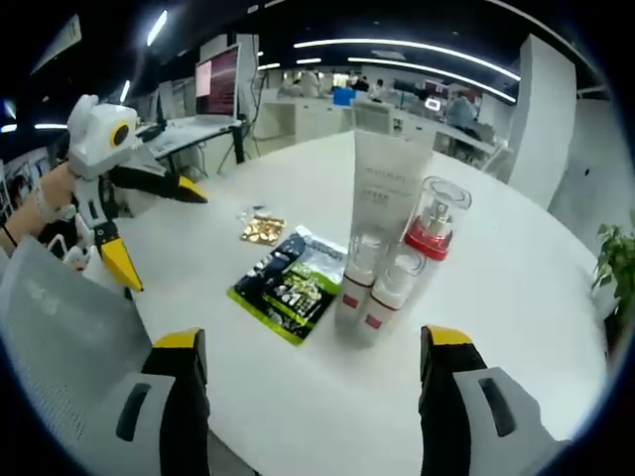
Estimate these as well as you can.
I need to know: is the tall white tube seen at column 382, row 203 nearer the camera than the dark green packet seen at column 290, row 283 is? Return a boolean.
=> True
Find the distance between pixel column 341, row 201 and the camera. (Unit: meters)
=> 0.423 meters or so.
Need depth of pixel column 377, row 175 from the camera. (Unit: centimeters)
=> 14.8 centimeters.
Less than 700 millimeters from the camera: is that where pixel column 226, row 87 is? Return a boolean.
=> True
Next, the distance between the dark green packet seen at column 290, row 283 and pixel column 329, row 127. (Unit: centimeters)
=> My estimate is 264.8 centimeters.
